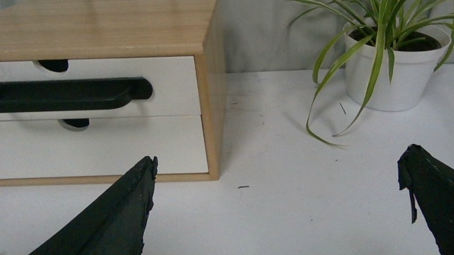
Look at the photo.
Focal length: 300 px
### I need the distance from the fingertips to the handle. I need it in centimetres. Tell me briefly.
Approximately 30.9cm.

